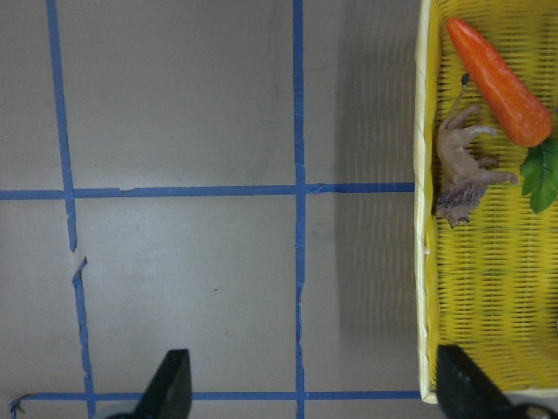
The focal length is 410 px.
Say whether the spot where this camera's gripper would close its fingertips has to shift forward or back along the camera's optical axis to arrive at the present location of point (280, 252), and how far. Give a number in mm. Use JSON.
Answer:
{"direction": "forward", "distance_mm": 274}

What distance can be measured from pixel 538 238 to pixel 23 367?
1.926ft

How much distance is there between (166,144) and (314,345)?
270 mm

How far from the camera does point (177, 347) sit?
0.47 metres

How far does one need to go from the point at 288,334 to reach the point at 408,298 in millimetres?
138

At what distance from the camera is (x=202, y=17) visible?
15.52 inches

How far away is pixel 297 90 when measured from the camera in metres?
0.40

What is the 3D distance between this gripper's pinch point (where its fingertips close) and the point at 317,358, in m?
0.32

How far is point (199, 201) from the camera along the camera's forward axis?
1.399 feet

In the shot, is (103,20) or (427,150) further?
(103,20)

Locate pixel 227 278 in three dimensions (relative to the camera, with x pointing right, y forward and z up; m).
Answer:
(-0.058, 0.441, -0.073)

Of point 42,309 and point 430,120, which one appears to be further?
point 42,309

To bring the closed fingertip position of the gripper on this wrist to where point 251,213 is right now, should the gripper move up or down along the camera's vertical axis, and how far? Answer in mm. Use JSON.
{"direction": "up", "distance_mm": 55}

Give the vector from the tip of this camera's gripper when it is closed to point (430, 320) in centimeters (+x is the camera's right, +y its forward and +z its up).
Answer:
(12.7, 21.5, -4.4)

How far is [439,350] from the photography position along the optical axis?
0.14 m

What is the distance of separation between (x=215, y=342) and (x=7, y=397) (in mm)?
261

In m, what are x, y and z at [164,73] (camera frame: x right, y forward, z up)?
(-0.116, 0.404, 0.137)

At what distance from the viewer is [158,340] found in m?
0.46

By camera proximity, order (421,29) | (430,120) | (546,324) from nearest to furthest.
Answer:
(421,29) → (430,120) → (546,324)

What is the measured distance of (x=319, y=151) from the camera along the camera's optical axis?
414 mm

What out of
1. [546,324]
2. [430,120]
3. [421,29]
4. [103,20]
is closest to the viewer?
[421,29]

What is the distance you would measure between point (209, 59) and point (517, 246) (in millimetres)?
369

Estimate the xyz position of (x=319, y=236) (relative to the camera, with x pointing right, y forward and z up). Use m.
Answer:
(0.042, 0.430, -0.028)

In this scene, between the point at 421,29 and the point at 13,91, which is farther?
the point at 13,91

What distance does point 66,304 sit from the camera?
0.45 meters

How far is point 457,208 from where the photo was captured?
38.0 centimetres

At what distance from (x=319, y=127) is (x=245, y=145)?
0.08 metres
